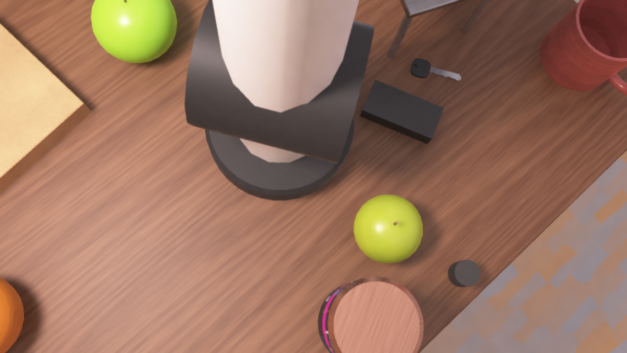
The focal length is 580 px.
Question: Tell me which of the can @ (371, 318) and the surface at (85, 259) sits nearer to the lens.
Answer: The can @ (371, 318)

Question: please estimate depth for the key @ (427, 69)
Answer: 60.5 centimetres

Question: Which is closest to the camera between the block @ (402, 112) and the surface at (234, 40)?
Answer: The surface at (234, 40)

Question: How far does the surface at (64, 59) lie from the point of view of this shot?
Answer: 58.4 centimetres

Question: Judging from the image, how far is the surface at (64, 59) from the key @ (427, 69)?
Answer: 37.1 centimetres

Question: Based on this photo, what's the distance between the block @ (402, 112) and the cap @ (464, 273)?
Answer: 16.7 centimetres

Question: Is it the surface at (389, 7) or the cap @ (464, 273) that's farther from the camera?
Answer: The surface at (389, 7)

